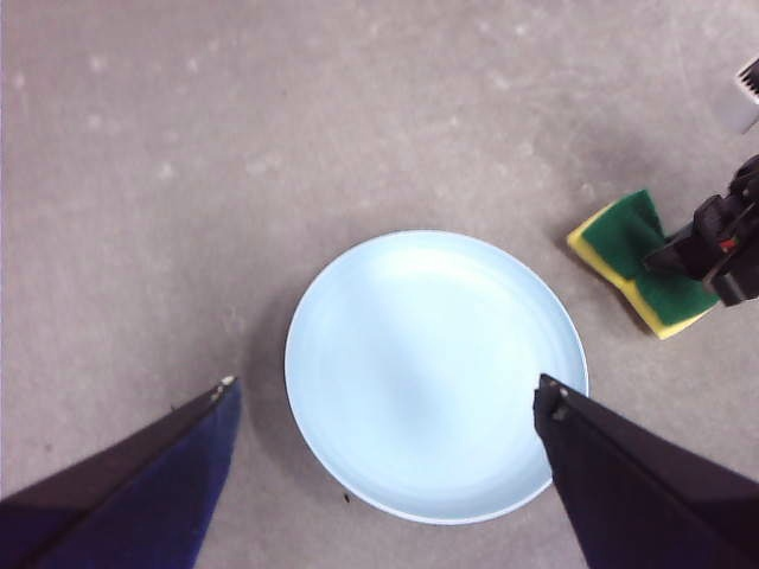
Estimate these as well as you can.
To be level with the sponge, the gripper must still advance 11.8 in.
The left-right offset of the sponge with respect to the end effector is 6.8 in right.
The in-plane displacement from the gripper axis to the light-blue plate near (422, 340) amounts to 0.9 in right and 4.0 in down.
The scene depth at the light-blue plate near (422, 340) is 15.3 in.
